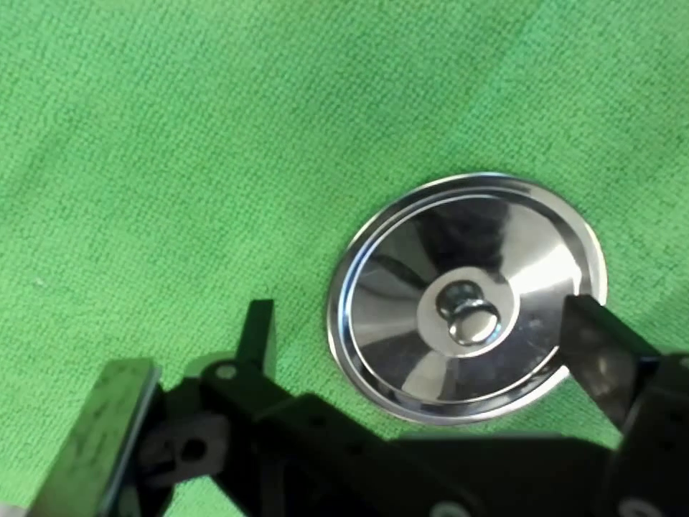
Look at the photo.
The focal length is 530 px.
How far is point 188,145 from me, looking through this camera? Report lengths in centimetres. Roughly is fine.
About 16 centimetres from the camera.
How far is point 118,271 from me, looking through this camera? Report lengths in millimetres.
It's about 174 millimetres away.
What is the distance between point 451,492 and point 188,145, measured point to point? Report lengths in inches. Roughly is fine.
About 5 inches, straight-line.
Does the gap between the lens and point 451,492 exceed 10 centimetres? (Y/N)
N
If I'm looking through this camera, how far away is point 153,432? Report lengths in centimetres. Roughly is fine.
Around 10 centimetres.
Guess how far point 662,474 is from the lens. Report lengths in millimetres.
77 millimetres or so.
